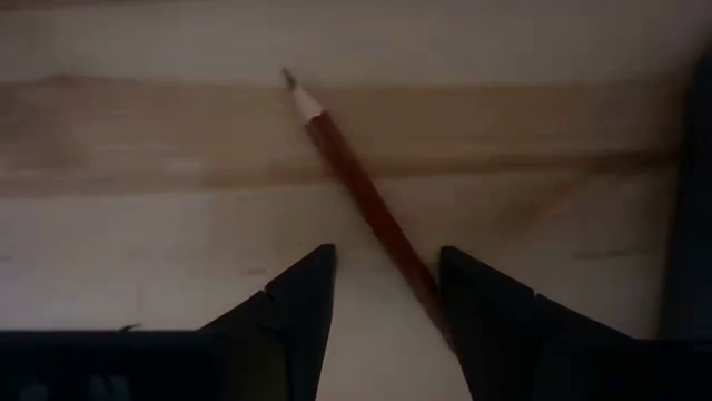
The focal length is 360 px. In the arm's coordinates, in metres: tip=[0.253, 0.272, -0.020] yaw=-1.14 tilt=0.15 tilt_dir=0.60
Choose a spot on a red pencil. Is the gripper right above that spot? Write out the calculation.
Red pencil: at (356, 191)
Spot straight below the gripper: (391, 266)
Error right in the image ~ -0.011 m
Error up in the image ~ 0.025 m
Image right, in the arm's axes = (cos(yaw), sin(yaw)) = (cos(-1.14), sin(-1.14)) = (0.418, -0.909)
Image up, in the arm's axes = (-sin(yaw), cos(yaw)) = (0.909, 0.418)
Move = error right * image right + error up * image up = -0.011 * (0.418, -0.909) + 0.025 * (0.909, 0.418) = (0.018, 0.020) m
Goal = tip + move = (0.253, 0.272) + (0.018, 0.020) = (0.271, 0.292) m
Length of the move = sqrt(0.018**2 + 0.020**2) = 0.027 m
Lined up (within 0.02 m)? 0.027 >= 0.02, so no
